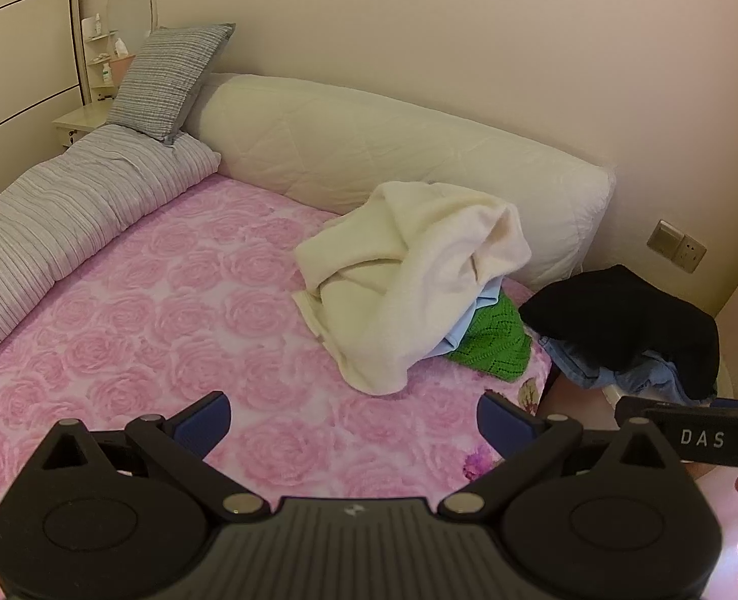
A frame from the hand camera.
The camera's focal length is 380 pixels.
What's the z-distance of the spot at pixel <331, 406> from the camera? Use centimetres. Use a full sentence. The spot at pixel <331, 406> lies at roughly 54 cm from the camera.
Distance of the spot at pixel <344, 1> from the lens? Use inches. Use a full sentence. In camera coordinates, the spot at pixel <344, 1> has a depth of 30 in.
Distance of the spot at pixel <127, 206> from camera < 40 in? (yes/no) Yes.
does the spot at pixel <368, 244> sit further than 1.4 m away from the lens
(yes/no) No.
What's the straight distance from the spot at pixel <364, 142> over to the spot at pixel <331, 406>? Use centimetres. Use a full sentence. A string stretched from the spot at pixel <364, 142> to the spot at pixel <331, 406> would measure 57 cm.
